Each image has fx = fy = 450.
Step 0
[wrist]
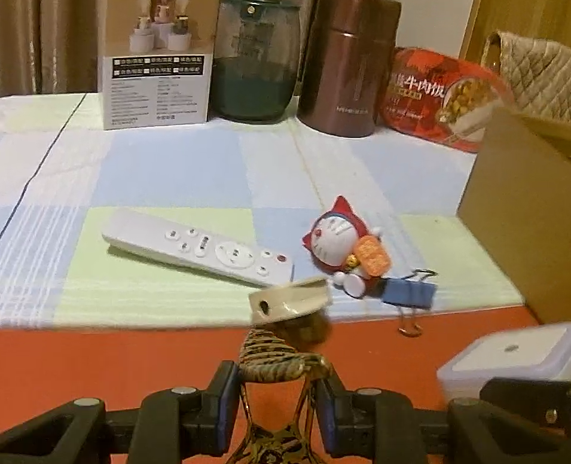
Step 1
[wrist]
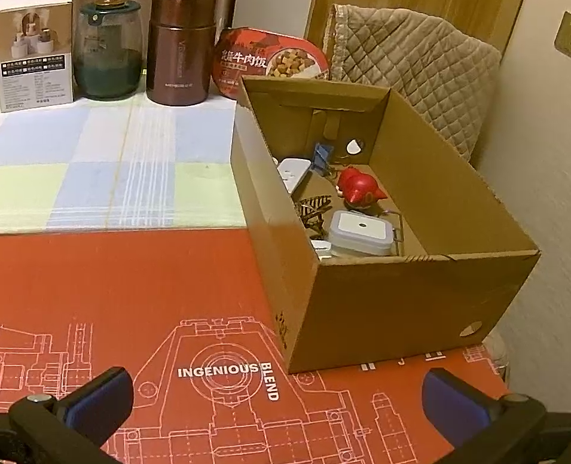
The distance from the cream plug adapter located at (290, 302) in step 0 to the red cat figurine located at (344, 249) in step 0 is 3.2 inches.
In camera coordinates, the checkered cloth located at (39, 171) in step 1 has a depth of 20.8 inches.
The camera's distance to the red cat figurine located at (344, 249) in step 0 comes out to 13.0 inches.
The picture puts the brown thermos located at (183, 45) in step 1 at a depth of 26.1 inches.
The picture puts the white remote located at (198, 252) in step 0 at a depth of 12.7 inches.
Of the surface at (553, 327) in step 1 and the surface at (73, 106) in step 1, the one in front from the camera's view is the surface at (73, 106) in step 1.
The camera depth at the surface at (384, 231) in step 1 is 17.9 inches.
